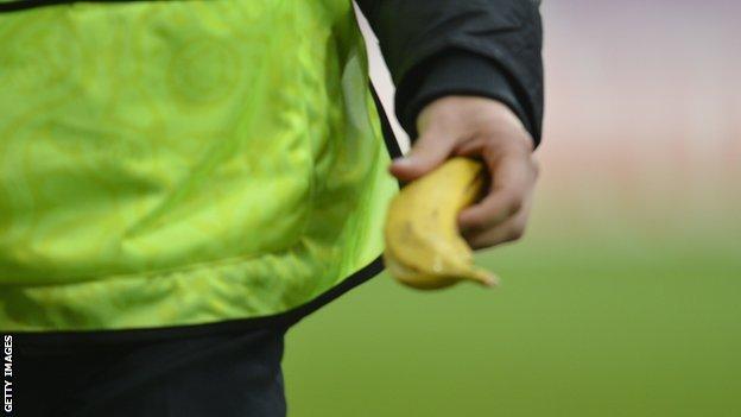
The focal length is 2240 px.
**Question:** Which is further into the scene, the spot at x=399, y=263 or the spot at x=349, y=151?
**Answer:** In this photo, of the spot at x=399, y=263 and the spot at x=349, y=151, the more distant one is the spot at x=349, y=151.

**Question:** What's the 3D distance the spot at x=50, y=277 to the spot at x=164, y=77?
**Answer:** The real-world distance between the spot at x=50, y=277 and the spot at x=164, y=77 is approximately 20cm.

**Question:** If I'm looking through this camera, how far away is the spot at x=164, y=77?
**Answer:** In camera coordinates, the spot at x=164, y=77 has a depth of 193cm.

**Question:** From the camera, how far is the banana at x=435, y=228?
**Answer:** In camera coordinates, the banana at x=435, y=228 has a depth of 175cm.

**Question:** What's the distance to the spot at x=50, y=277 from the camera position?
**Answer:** The camera depth at the spot at x=50, y=277 is 190cm.

